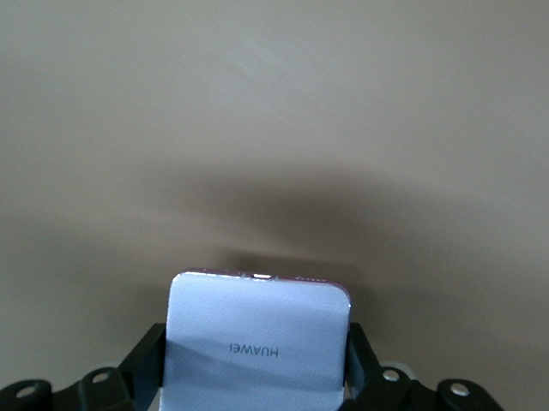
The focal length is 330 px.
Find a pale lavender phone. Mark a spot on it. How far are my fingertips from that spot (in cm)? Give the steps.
Where the fingertips would meet: pixel (256, 334), depth ~ 16.4 cm
Pale lavender phone: pixel (256, 342), depth ~ 12.9 cm
Forward = object depth - fingertip depth = 12.9 - 16.4 = -3.5 cm
Right of the fingertips ~ 0.2 cm
Down from the fingertips ~ -1.0 cm
Distance = sqrt(forward**2 + right**2 + down**2) = sqrt((-3.5)**2 + 0.2**2 + (-1.0)**2) = 3.6 cm
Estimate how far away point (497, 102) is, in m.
0.176
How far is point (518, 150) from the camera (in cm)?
18.1
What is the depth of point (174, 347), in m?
0.130
